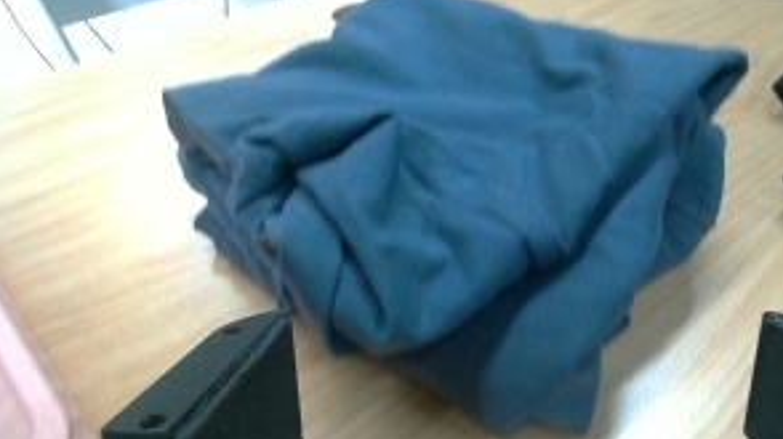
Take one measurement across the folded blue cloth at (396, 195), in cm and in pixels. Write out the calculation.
True size: about 21.8 cm
Opposite edges: (178, 152), (690, 255)
Size in pixels = sqrt((690 - 178)^2 + (255 - 152)^2) = 522 px
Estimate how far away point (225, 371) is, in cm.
7.8
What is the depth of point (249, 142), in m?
0.195
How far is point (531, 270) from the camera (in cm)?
17.8
